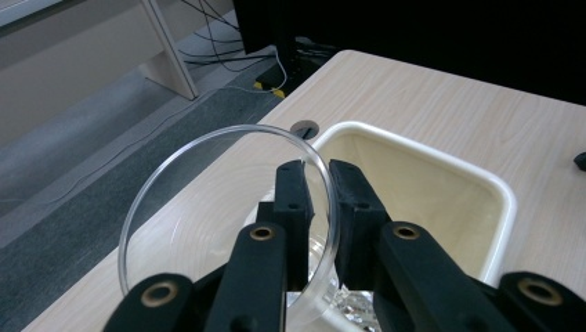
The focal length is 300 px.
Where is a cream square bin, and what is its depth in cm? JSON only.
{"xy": [438, 192], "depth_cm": 26.5}
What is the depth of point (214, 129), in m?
1.56
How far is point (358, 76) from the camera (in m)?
0.57
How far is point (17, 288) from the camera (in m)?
1.15
